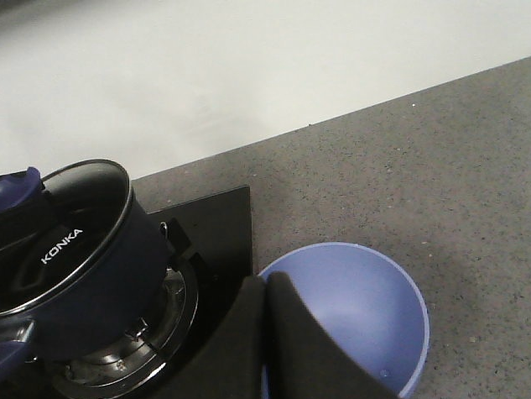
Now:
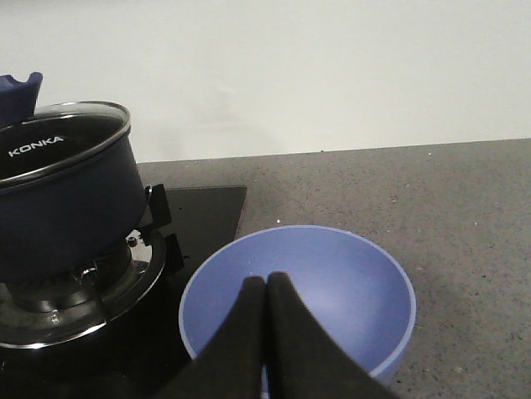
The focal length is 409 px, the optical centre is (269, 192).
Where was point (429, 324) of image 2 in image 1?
[442, 299]
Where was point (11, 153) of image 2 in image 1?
[44, 260]
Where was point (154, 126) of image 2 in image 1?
[144, 143]
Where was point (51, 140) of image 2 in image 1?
[72, 235]
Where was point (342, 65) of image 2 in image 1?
[310, 41]
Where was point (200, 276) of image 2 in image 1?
hidden
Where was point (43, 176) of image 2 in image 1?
[81, 274]
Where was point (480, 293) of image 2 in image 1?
[482, 257]
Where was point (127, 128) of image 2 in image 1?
[131, 192]
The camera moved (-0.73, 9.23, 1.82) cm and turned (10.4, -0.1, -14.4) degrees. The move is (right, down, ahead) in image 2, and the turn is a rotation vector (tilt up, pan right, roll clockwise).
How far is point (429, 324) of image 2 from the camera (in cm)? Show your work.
In image 1: (442, 299)
Lens distortion: small
Corrected for the turn = (442, 299) rotated by (-10.4, 0.1, 14.4) degrees = (412, 427)
Parallax in y = 427 - 324 = 103 px
Pixels from centre = 427 - 192 = 235 px
Depth = (focal length * move down - pixels from centre * move ahead) / parallax = (409 * 9.23 - 235 * 1.82) / 103 = (3775.07 - 427.7) / 103 = 3347.37 / 103 = 32.5 cm
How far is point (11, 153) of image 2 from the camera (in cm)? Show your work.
In image 1: (44, 260)
Lens distortion: small
Corrected for the turn = (44, 260) rotated by (-10.4, 0.1, 14.4) degrees = (17, 277)
Parallax in y = 277 - 153 = 124 px
Pixels from centre = 277 - 192 = 85 px
Depth = (focal length * move down - pixels from centre * move ahead) / parallax = (409 * 9.23 - 85 * 1.82) / 124 = (3775.07 - 154.7) / 124 = 3620.37 / 124 = 29.2 cm
